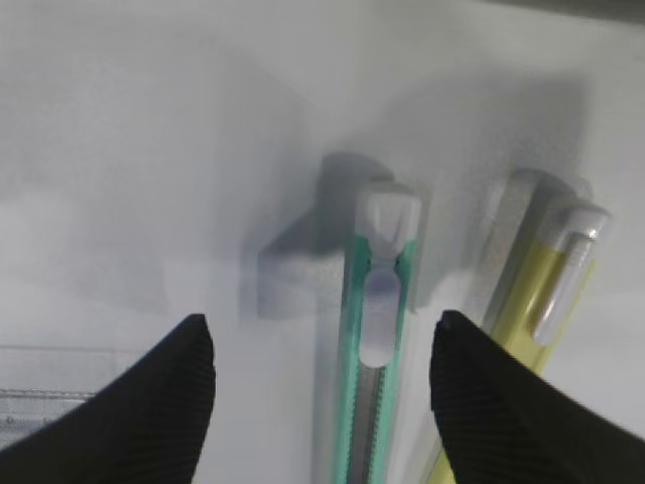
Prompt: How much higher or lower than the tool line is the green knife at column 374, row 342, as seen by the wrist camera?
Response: 0.3 inches down

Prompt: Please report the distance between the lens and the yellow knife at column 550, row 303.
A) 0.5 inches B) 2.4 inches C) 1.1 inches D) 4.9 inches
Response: D)

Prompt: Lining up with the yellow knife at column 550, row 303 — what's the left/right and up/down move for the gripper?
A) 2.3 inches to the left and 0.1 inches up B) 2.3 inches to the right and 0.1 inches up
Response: B)

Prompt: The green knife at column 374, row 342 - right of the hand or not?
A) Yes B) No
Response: A)

